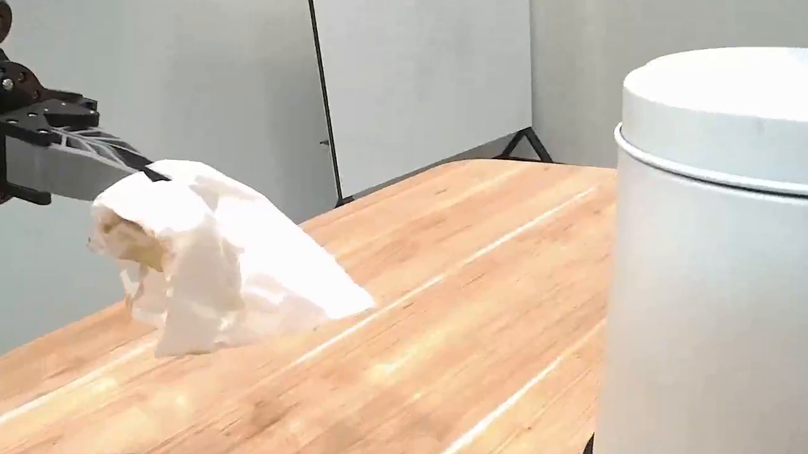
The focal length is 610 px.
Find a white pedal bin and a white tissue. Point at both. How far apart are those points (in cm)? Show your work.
White pedal bin: at (793, 185), depth ≈ 21.5 cm
White tissue: at (219, 271), depth ≈ 28.4 cm
Offset in the image plane ≈ 23.3 cm
Depth offset = 28.4 − 21.5 = 6.9 cm
Straight-line distance = √(offset in the image plane² + depth offset²) = √(23.3² + 6.9²) = 24.3 cm
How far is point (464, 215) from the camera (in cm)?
88.9
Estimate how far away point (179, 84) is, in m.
2.021
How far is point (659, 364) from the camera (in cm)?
29.7
